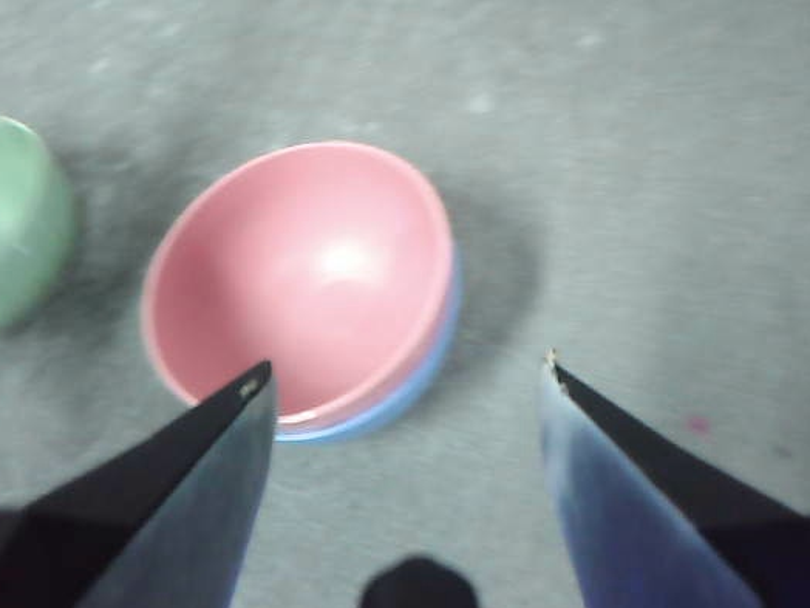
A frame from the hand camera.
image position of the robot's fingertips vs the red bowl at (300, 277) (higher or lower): lower
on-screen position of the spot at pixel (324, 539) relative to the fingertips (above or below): below
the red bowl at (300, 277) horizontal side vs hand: left
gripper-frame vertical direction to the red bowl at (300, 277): down
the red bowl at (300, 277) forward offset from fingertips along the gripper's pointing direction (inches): 10
